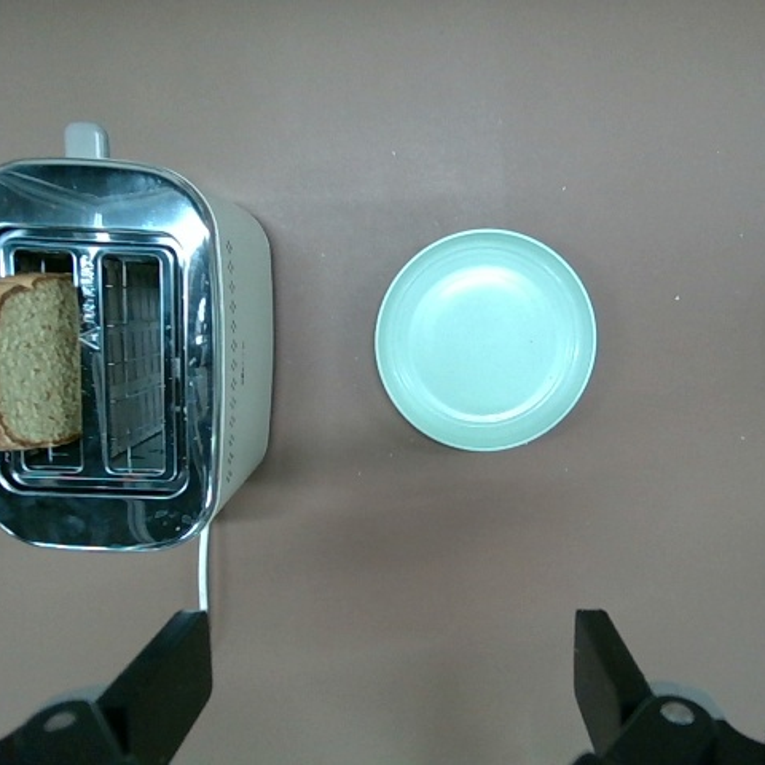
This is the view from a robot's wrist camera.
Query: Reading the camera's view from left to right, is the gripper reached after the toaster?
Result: Yes.
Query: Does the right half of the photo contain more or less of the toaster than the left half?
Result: Less.
